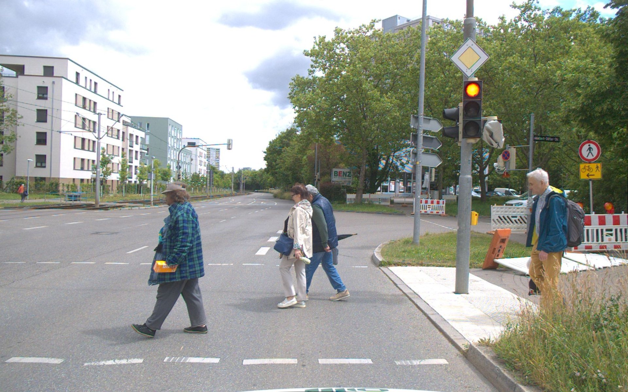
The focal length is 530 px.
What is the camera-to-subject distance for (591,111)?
1600cm

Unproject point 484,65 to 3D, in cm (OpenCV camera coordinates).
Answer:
(247, -182, 789)

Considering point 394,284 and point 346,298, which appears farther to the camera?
point 394,284

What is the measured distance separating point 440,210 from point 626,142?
20.5 m

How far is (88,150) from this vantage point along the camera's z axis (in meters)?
79.4

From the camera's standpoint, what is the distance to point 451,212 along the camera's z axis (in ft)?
123

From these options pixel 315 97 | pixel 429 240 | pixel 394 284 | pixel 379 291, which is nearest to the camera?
pixel 379 291

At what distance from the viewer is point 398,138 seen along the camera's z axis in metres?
45.5

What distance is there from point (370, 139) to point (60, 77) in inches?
1819

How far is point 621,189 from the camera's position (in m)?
17.9

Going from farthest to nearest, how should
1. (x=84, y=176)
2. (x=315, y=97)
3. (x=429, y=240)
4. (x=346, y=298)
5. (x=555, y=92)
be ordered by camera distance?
1. (x=84, y=176)
2. (x=315, y=97)
3. (x=555, y=92)
4. (x=429, y=240)
5. (x=346, y=298)

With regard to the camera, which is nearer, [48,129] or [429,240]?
[429,240]

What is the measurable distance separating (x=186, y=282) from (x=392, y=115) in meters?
34.8

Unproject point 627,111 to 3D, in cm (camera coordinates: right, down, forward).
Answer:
(891, -223, 1524)

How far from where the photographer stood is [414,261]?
36.2 feet

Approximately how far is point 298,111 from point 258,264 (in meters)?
35.4

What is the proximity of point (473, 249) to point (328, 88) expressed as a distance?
32335 millimetres

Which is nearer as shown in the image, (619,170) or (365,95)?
(619,170)

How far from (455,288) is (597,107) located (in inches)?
407

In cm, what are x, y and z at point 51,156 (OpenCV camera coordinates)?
(-3552, -460, 7002)

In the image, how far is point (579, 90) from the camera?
16.0m

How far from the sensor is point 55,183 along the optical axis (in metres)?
65.5

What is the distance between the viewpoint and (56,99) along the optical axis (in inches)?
2756
